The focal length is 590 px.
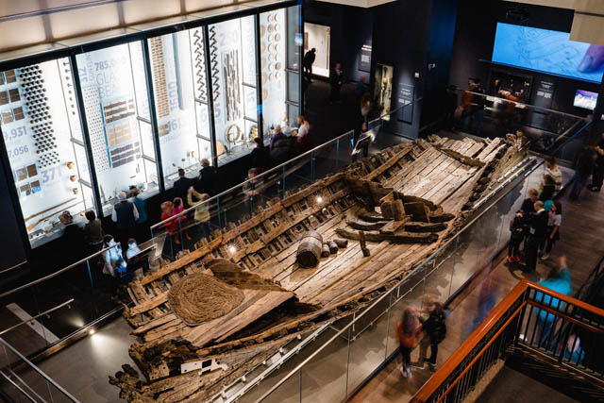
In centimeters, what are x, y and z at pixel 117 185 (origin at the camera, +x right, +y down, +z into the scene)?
(-361, -31, 1158)

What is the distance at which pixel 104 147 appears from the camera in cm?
1115

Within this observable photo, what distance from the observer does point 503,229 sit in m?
11.5

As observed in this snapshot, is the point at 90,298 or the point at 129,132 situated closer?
the point at 90,298

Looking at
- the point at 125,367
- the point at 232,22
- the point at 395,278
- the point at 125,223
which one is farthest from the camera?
the point at 232,22

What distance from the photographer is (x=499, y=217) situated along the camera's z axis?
11031mm

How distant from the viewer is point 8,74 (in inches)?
375

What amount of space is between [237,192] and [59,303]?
3.53 meters

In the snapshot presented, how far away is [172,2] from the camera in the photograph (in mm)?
11422

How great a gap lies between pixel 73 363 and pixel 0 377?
1109 mm

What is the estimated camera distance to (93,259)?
369 inches

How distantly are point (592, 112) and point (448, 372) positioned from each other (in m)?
12.7

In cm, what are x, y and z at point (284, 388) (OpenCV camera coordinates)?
(-21, 222, 702)

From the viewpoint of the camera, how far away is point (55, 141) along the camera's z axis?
34.3 ft

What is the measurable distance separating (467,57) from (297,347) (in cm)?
1210

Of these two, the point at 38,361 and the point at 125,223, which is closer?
the point at 38,361

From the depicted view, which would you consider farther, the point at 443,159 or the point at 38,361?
the point at 443,159

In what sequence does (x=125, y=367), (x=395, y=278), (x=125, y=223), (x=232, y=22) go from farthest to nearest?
1. (x=232, y=22)
2. (x=125, y=223)
3. (x=395, y=278)
4. (x=125, y=367)

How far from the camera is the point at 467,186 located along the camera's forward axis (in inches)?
452

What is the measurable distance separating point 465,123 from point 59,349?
37.8ft

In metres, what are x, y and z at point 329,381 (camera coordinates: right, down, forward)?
(0.38, 2.47, 8.12)

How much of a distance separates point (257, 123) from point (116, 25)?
430cm

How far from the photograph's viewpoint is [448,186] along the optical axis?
11672 mm
